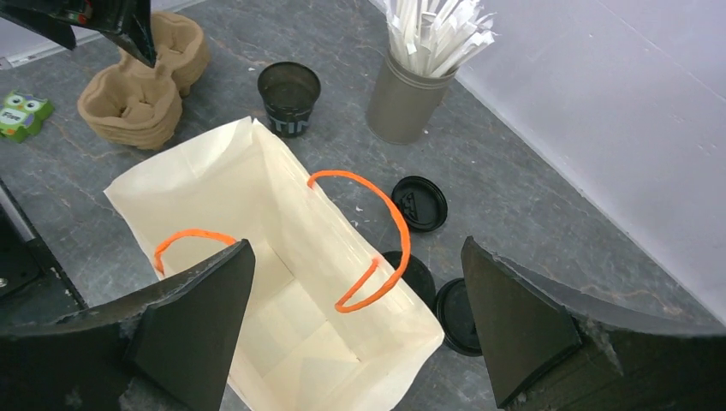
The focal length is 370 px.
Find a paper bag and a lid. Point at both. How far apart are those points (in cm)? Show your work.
Paper bag: at (329, 360), depth ≈ 46.8 cm
Lid: at (417, 196), depth ≈ 58.6 cm
Gap across the image ≈ 24.7 cm
Depth gap = 58.6 - 46.8 = 11.8 cm
Total distance = √(gap across the image² + depth gap²) = √(24.7² + 11.8²) = 27.4 cm
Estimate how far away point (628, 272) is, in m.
0.620
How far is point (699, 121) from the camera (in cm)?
51.2
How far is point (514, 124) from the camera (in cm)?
70.9
